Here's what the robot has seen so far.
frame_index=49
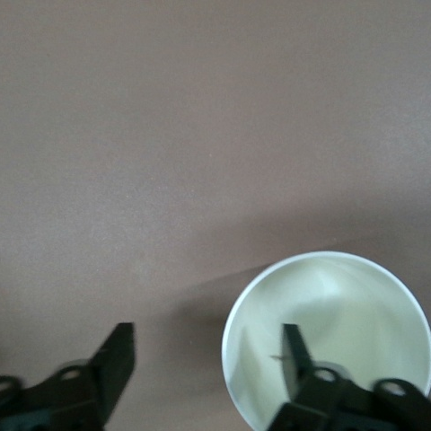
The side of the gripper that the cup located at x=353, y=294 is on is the right.
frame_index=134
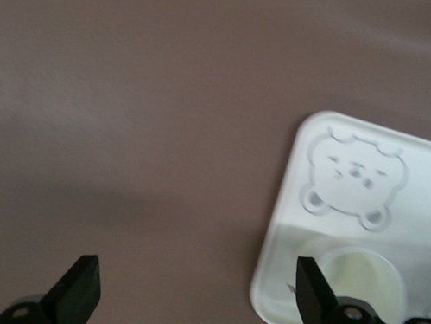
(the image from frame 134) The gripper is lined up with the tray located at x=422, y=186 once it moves 9 inches to the right and 0 inches up.
